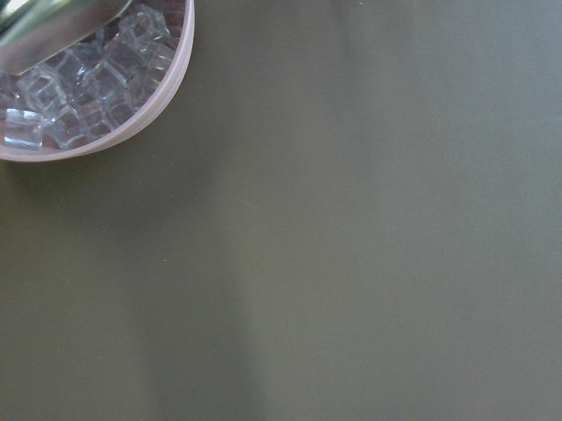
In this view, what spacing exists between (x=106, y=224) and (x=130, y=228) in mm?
20

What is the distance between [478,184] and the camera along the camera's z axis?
0.33 meters

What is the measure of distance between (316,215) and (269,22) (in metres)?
0.16

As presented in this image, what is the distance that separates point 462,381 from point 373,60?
27.3cm

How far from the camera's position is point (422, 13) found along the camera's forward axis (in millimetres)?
328

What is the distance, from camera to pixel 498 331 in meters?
0.33

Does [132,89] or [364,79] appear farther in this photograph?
[364,79]

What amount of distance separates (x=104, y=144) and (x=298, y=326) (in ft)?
0.67

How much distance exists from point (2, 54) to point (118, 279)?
18.4cm

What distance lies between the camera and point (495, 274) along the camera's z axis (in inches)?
13.04

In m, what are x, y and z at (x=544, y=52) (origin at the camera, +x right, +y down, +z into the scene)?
(0.211, -0.127, 0.325)

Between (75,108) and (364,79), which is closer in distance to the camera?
(75,108)

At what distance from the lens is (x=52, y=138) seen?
0.925ft

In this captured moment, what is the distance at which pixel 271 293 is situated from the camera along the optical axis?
0.34 metres

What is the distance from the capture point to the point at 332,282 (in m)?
0.34

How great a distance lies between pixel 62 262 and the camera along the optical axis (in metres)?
0.34

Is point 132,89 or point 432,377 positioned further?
point 432,377

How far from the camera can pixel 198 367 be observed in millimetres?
342

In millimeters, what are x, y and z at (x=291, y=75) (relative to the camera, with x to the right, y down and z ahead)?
(8, -110, 333)

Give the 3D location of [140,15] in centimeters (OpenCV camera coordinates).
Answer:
(-9.5, -13.1, 27.3)

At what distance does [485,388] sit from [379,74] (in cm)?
27.3
